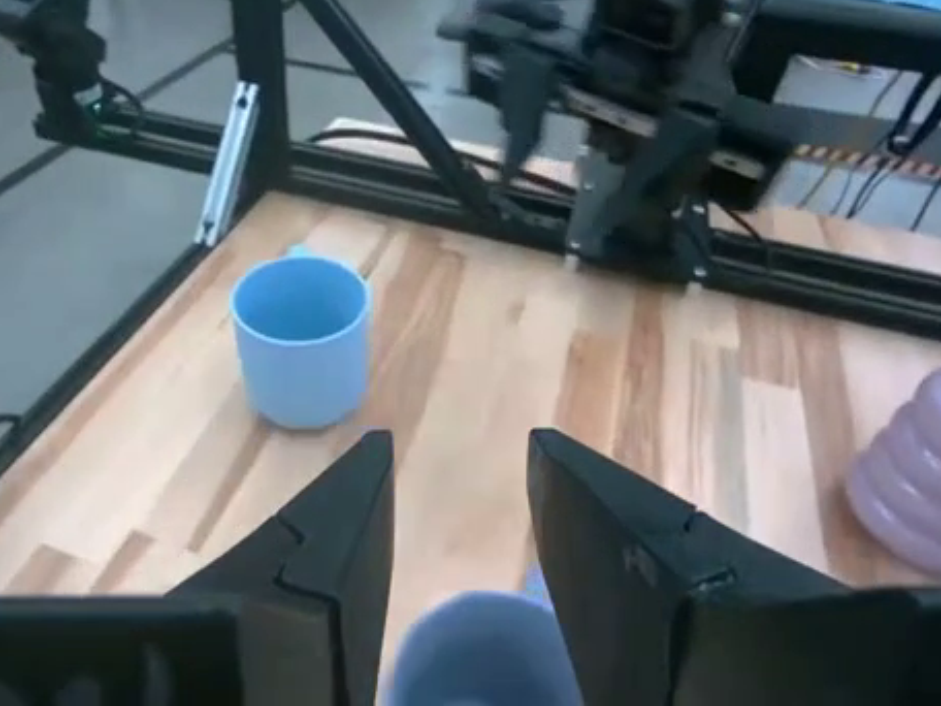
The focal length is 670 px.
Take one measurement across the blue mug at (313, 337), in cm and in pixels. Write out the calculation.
Actual size ≈ 7.9 cm
Edge pixels: (236, 337), (368, 337)
Apparent size = 368 − 236 = 132 px
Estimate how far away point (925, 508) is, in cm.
37.5
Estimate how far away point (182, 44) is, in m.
3.211
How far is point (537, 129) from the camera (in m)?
0.358
